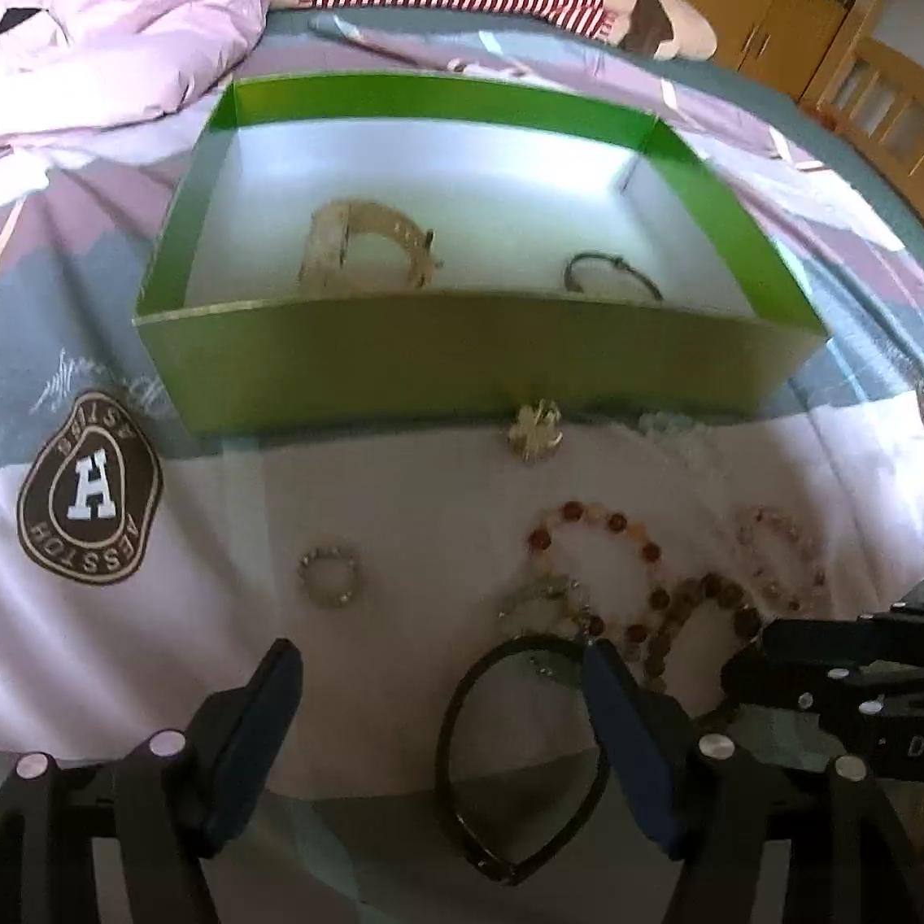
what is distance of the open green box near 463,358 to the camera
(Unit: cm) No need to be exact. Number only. 16
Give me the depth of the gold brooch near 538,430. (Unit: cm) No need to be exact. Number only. 19
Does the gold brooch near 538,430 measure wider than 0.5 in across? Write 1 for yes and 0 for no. 1
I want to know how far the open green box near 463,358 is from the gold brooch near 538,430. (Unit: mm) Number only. 48
